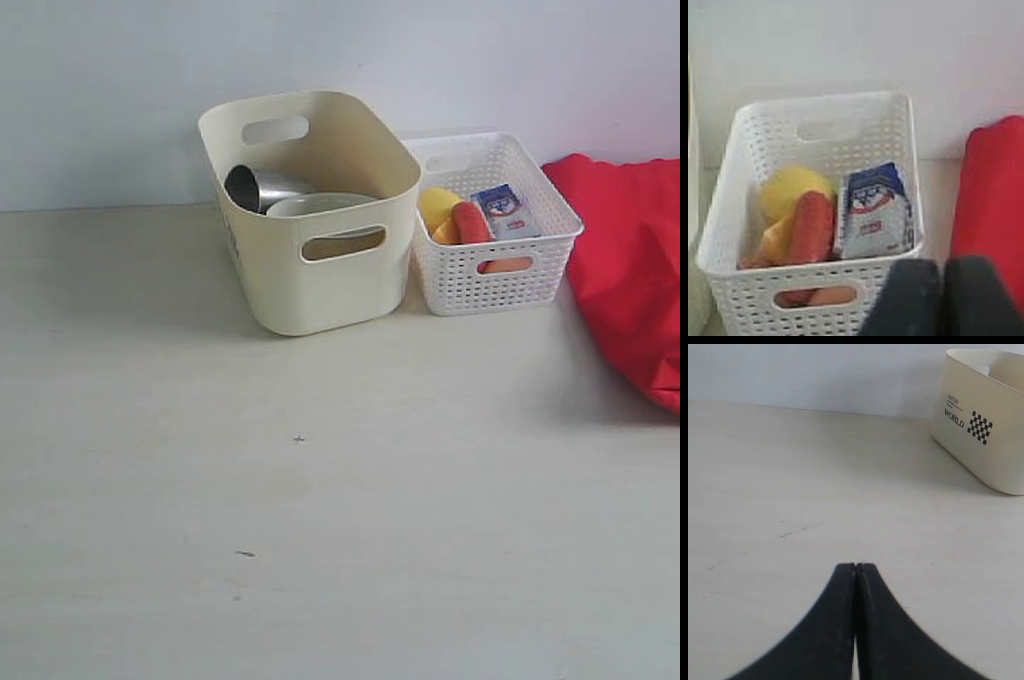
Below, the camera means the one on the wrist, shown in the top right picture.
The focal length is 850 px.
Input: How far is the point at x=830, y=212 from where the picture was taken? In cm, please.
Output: I'd estimate 64.2 centimetres.
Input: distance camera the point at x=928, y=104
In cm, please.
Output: About 74.6 centimetres from the camera.
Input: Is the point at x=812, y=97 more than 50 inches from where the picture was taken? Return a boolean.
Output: False
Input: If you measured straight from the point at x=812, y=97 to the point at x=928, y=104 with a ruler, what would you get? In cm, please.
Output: approx 10.2 centimetres
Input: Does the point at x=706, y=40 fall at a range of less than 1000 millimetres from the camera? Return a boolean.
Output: True
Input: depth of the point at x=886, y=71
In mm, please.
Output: Its depth is about 730 millimetres.
